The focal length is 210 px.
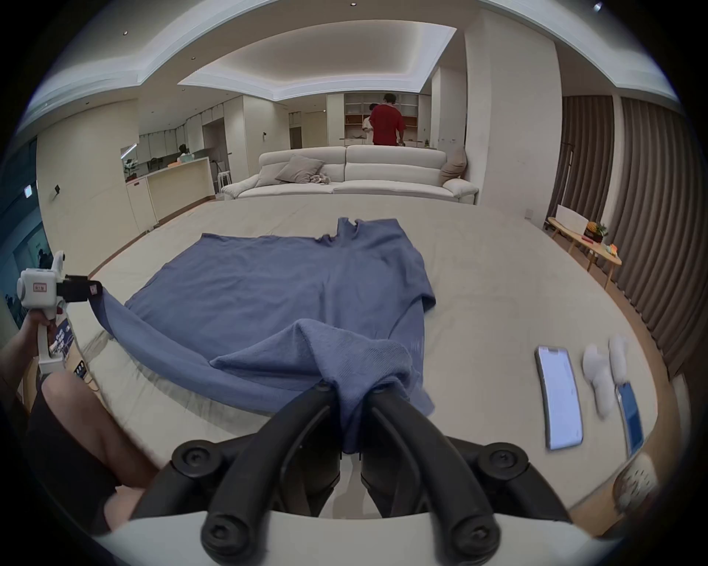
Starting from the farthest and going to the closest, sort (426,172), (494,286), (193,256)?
1. (426,172)
2. (193,256)
3. (494,286)

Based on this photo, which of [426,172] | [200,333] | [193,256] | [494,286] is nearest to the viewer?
[200,333]

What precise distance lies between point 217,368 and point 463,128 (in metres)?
4.082

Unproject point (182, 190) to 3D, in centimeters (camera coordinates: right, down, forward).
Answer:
(-325.9, -176.4, 282.5)

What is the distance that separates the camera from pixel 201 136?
3482 mm

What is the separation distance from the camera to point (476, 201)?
1.591 m

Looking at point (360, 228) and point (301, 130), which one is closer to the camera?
point (360, 228)

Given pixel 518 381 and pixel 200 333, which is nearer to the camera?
pixel 518 381

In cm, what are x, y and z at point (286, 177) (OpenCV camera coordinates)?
(-75.2, -117.4, 205.5)

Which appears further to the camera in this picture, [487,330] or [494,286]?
[494,286]

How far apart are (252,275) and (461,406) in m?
0.421

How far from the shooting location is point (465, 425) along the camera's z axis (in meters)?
0.180

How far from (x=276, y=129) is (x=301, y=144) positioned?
1.598 metres

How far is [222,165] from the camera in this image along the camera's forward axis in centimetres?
440.4

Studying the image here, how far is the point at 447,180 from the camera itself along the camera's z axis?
75.27 inches

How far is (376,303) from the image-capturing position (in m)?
0.329

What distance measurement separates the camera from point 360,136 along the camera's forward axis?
187.62 inches

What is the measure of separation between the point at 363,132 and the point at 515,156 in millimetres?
4706

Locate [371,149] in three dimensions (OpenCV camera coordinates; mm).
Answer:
(202, -1532, 2078)

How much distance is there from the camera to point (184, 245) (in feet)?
1.825

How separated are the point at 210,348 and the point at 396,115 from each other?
3580 millimetres

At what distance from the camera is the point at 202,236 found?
1.899ft

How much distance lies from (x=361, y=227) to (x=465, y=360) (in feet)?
1.321
